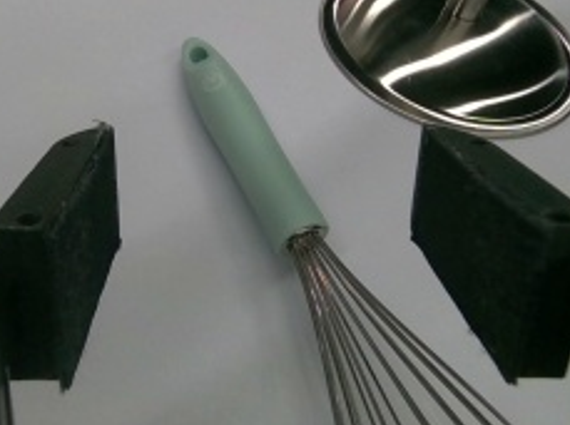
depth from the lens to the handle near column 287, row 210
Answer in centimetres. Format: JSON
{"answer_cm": 20.0}

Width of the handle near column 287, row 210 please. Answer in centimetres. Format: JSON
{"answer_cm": 2.2}

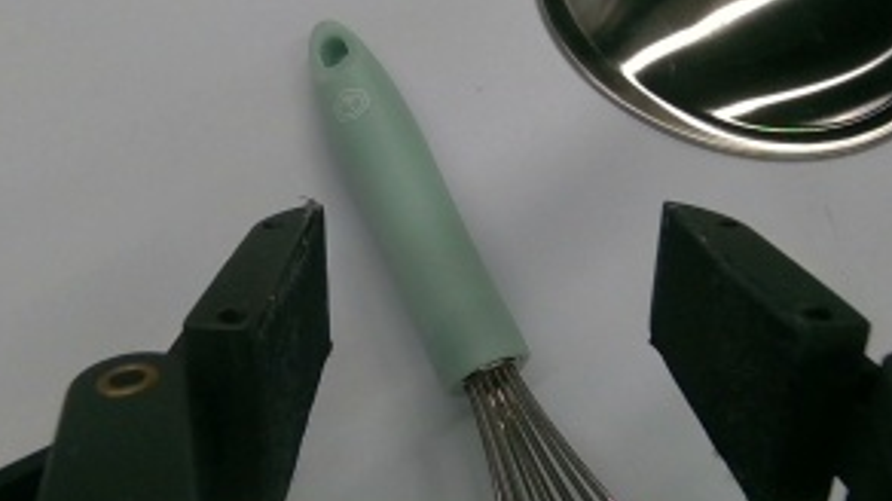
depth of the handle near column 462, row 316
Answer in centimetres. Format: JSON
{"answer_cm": 15.5}

